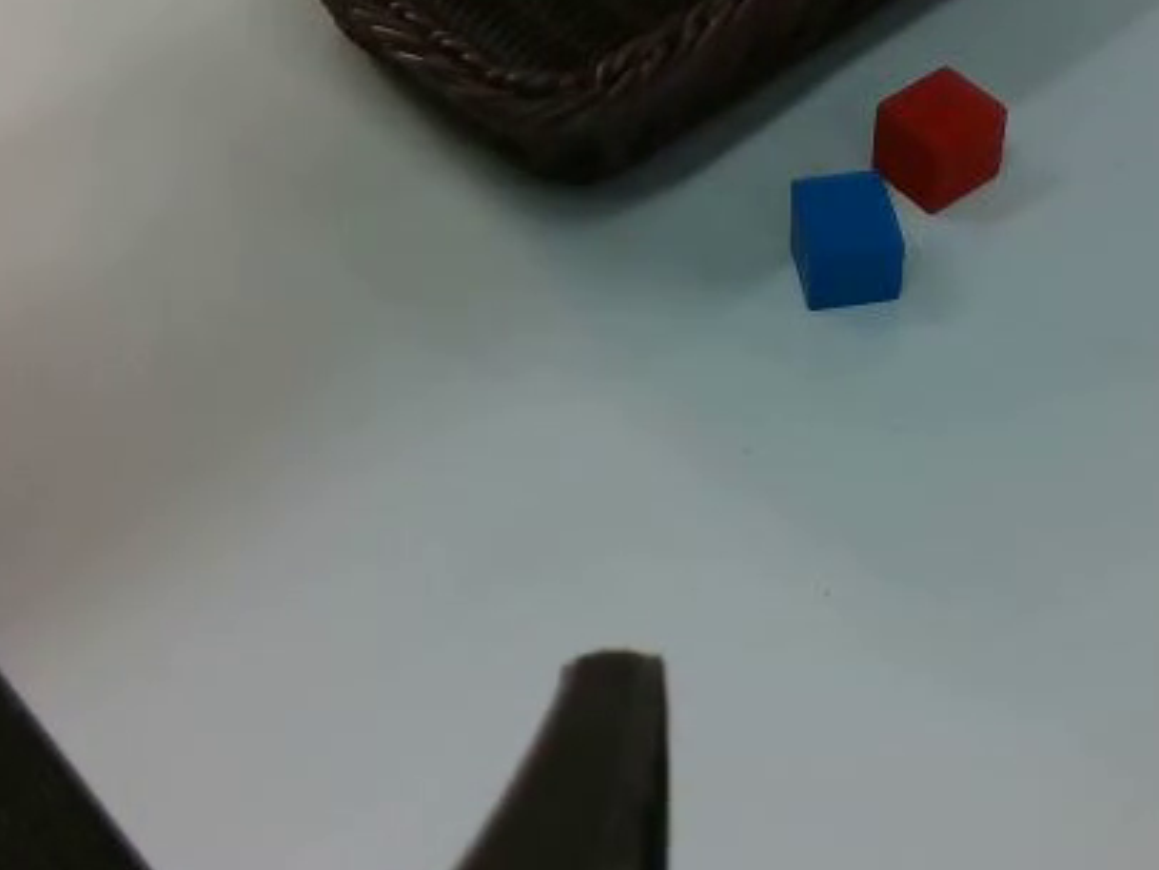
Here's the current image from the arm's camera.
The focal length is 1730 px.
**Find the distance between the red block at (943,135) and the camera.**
Around 535 millimeters.

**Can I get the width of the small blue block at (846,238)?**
Around 33 millimeters.

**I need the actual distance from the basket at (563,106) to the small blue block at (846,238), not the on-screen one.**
Around 92 millimeters.

